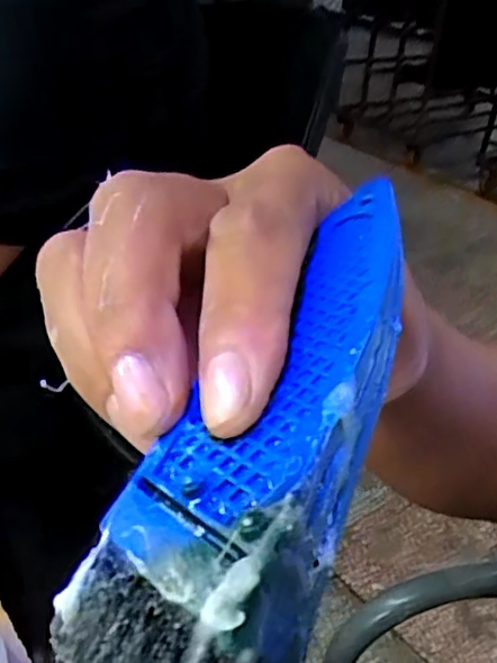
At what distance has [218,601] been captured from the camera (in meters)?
0.085

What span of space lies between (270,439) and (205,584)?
29mm

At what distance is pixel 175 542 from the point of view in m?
0.098

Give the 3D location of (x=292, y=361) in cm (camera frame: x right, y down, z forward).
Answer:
(0.8, 0.6, 12.4)

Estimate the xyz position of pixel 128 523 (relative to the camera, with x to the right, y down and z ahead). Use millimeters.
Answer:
(-19, 30, 106)

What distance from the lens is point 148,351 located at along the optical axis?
0.122 m

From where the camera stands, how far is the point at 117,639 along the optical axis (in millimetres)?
90

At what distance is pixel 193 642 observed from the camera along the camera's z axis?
0.084 m

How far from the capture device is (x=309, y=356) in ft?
0.411

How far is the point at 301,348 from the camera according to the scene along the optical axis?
0.417 feet

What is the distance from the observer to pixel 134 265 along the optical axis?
12.8cm

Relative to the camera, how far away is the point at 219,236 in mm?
133

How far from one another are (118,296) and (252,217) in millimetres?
31

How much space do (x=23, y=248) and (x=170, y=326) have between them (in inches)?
20.28

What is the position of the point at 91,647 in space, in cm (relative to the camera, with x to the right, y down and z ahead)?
(-2.1, 4.3, 9.0)
